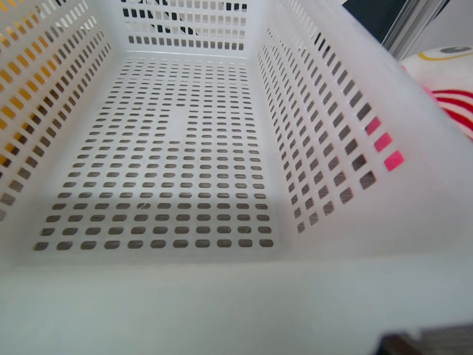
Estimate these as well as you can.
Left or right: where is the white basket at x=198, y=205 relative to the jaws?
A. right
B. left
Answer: B. left
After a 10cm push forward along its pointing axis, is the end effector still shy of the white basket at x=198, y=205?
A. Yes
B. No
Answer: B. No
